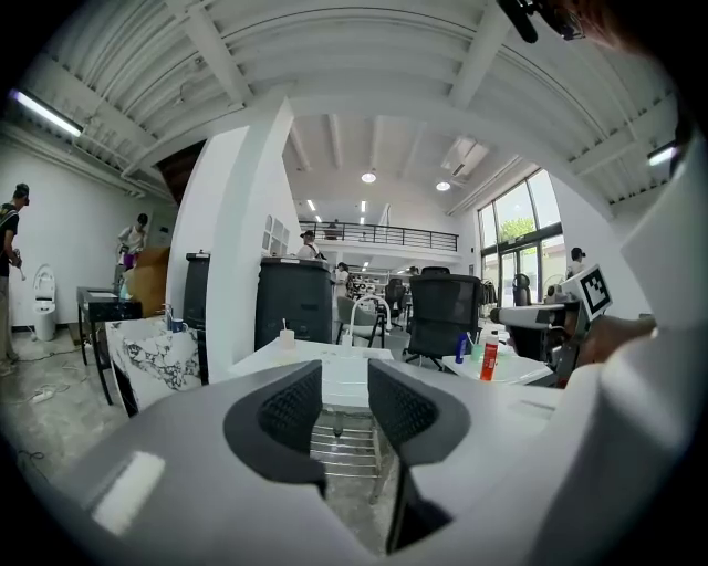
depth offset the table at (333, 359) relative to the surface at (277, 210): -1714 mm.
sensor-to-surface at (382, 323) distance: 1630 mm.
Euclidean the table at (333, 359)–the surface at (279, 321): 492 mm.
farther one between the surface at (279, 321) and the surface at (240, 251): The surface at (279, 321).
